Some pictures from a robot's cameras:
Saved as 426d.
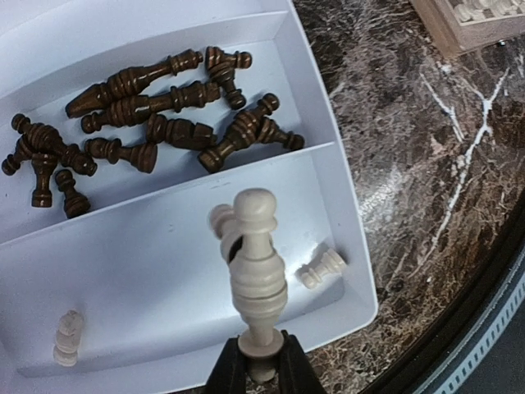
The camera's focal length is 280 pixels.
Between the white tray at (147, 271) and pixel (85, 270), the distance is 41 millimeters.
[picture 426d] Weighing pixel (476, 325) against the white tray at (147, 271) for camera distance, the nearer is the white tray at (147, 271).
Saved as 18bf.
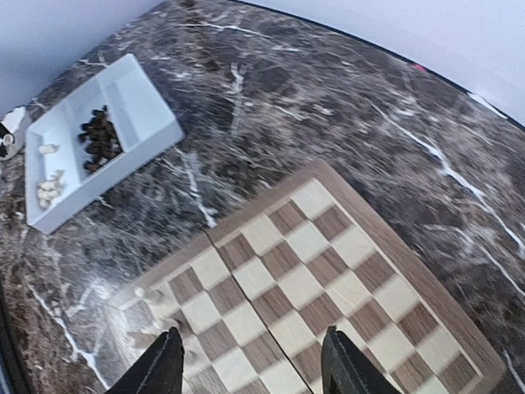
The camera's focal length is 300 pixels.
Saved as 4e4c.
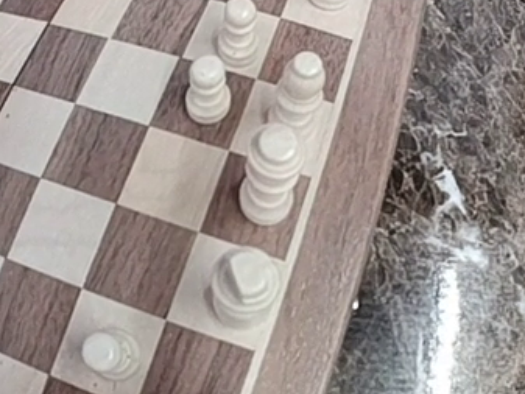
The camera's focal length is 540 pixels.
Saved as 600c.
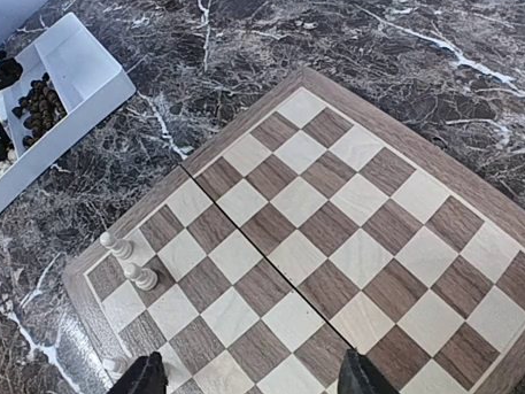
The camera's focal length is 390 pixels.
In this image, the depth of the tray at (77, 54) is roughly 518 millimeters.
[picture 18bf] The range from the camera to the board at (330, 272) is 257 millimeters.
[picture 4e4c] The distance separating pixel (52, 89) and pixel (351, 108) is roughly 112 millimeters.
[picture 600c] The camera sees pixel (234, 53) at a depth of 415 millimeters.
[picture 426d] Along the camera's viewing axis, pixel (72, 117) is 134 millimeters out.
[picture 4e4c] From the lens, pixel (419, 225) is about 206 millimeters away.
